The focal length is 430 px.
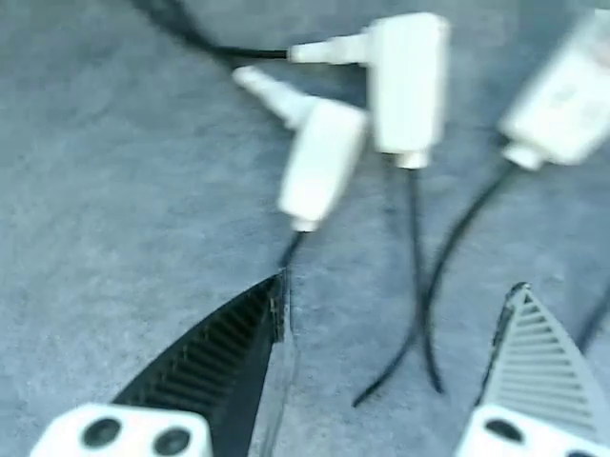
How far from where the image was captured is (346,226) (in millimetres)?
217

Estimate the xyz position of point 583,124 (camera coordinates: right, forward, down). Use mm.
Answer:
(110, 169, -42)

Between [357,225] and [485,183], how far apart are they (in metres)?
0.06

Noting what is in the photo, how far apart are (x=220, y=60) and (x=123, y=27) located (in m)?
0.06

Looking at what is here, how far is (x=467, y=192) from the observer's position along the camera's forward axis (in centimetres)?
20.1

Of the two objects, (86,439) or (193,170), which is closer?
(86,439)

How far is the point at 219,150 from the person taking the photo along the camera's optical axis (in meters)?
0.23

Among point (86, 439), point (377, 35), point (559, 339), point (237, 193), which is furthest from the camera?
point (237, 193)

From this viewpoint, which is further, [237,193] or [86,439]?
[237,193]

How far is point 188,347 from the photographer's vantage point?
0.324ft

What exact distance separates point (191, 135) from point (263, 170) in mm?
43

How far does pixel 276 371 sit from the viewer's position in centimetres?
24.3

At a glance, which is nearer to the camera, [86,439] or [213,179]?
[86,439]

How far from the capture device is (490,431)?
0.07 metres

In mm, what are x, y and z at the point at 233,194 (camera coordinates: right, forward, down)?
(-36, 228, -20)

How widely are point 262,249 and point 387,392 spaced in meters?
0.10

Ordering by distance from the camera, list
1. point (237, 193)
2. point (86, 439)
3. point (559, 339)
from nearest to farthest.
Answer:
point (86, 439), point (559, 339), point (237, 193)

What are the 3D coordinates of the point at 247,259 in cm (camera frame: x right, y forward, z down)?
(-3.0, 23.4, 1.5)

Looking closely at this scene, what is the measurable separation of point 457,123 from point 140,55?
16.1 cm

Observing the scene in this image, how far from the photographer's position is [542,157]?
7.19 inches

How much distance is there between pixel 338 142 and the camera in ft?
0.59

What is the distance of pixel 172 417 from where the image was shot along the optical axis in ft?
0.25

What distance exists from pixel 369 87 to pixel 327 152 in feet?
0.15
